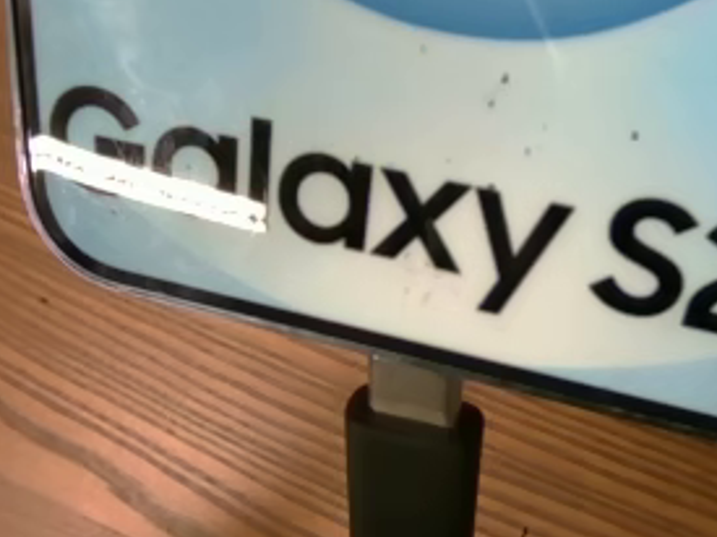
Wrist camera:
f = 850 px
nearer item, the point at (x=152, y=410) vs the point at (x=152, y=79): The point at (x=152, y=79)
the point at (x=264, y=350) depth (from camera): 38.6 centimetres
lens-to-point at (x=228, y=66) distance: 6.5 centimetres
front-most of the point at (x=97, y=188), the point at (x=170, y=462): The point at (x=97, y=188)
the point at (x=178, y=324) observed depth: 40.4 centimetres
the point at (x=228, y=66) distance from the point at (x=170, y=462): 37.2 centimetres
